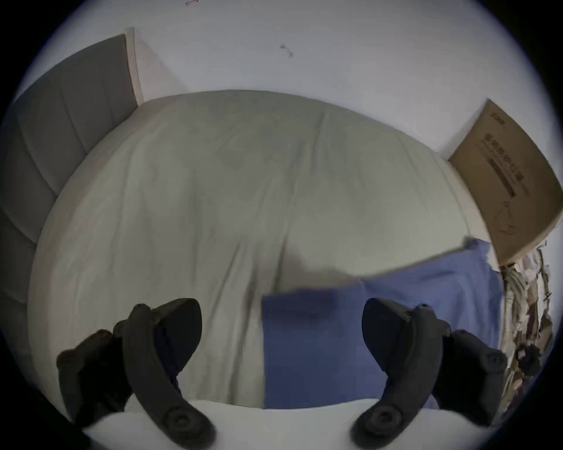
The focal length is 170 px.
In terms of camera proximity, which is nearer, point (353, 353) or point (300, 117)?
point (353, 353)

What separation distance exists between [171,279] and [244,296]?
73 mm

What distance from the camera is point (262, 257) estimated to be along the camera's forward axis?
15.9cm

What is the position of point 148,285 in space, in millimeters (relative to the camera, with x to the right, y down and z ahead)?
(-132, 59, 124)

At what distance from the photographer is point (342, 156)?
10.77 inches

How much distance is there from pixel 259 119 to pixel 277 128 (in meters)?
0.06

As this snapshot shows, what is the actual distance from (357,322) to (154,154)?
1.240 ft

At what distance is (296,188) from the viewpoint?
213 mm

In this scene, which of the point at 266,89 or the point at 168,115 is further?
the point at 266,89

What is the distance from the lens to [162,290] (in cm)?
12.5

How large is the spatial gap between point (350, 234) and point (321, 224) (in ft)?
0.13

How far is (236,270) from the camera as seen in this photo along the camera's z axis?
149mm

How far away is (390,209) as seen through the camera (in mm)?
225

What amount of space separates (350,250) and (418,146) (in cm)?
62.5

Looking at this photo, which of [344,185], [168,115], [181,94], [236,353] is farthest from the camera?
[181,94]

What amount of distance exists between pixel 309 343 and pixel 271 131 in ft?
1.08

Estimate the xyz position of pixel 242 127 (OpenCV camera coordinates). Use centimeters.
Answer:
(-7.5, -19.3, 28.3)

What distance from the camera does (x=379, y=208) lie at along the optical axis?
0.22 meters

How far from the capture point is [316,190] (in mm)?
217

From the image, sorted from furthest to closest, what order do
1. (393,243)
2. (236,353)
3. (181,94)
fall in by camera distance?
1. (181,94)
2. (393,243)
3. (236,353)

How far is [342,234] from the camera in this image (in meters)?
0.19

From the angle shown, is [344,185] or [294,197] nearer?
[294,197]

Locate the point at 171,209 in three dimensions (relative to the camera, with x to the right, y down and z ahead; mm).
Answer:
(-132, -20, 171)
